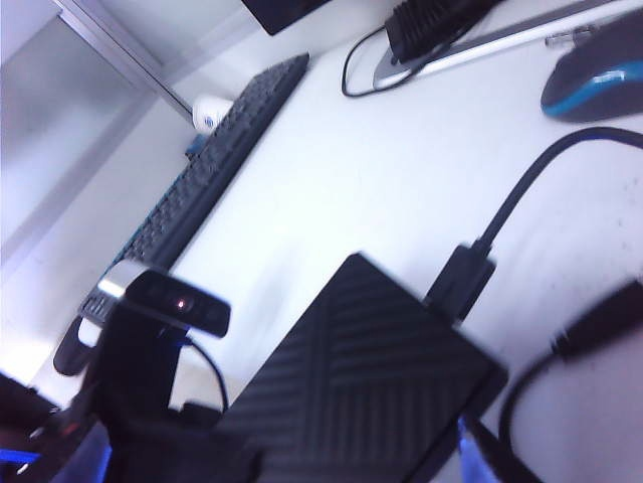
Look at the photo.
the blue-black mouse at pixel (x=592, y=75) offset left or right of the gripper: Right by 14.1 cm
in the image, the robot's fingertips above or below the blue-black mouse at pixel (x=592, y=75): Below
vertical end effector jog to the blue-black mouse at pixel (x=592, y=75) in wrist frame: Up by 3.0 cm
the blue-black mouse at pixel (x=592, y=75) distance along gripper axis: 18.5 cm
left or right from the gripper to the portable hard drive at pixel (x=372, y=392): Right
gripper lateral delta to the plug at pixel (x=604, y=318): Right by 12.1 cm
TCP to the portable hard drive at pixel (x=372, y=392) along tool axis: 4.9 cm
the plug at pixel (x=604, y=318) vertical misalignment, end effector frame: Down by 4.4 cm
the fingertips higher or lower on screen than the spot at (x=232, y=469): Higher
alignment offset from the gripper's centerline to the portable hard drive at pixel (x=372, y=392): Right by 2.4 cm / down by 5.0 cm
